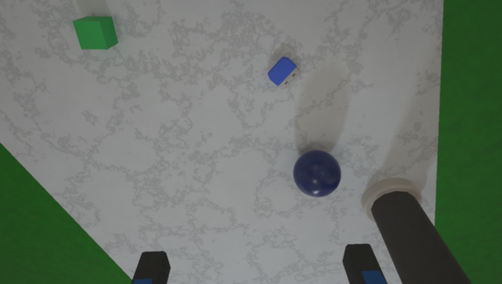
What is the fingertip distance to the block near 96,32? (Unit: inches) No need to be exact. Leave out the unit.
12
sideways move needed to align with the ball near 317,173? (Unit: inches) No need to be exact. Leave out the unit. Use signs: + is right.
3
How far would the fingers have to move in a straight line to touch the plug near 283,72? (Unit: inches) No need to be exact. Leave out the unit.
11
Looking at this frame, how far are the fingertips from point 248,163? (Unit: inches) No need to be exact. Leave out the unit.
13
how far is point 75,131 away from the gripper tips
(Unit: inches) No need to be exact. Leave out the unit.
16
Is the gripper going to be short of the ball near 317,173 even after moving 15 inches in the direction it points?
nope
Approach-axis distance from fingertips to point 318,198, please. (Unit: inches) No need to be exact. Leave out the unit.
11
